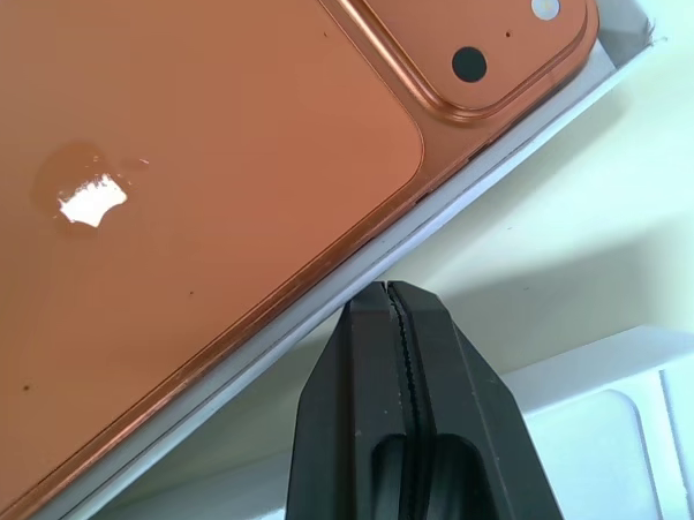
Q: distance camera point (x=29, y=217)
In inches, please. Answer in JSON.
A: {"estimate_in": 3.4}
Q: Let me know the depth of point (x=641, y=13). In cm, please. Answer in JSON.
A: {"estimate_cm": 10.4}
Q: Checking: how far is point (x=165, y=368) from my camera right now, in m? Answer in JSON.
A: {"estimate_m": 0.085}
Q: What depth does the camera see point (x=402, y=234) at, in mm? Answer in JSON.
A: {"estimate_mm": 92}
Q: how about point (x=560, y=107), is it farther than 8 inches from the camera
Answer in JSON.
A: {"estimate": false}
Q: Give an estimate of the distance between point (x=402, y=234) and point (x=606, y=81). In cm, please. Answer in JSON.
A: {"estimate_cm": 5.6}
